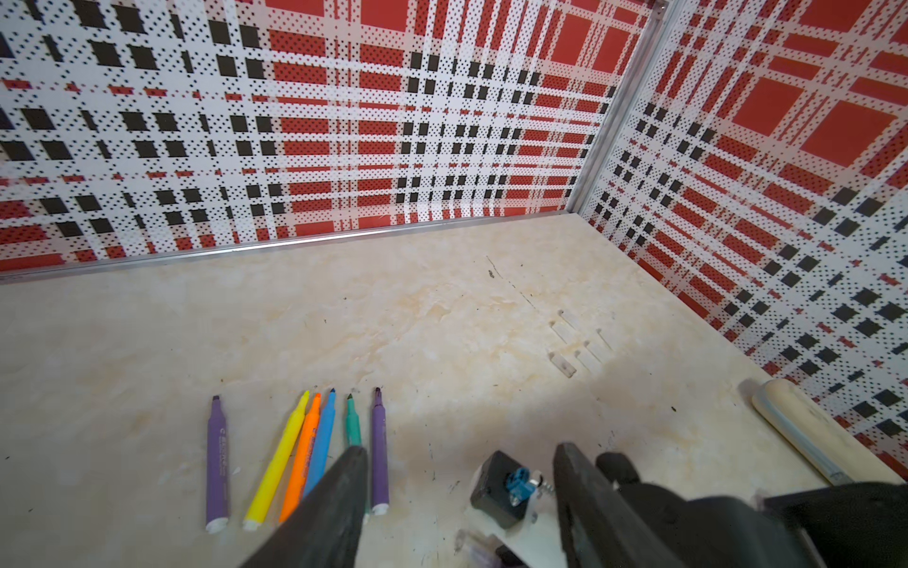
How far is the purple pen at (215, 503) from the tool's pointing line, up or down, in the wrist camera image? 7.6 inches down.
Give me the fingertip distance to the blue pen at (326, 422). 11.6 inches.
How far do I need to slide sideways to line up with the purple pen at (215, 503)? 8.2 inches left.
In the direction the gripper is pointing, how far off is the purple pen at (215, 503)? 3.9 inches.
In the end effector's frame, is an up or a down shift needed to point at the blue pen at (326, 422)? Down.
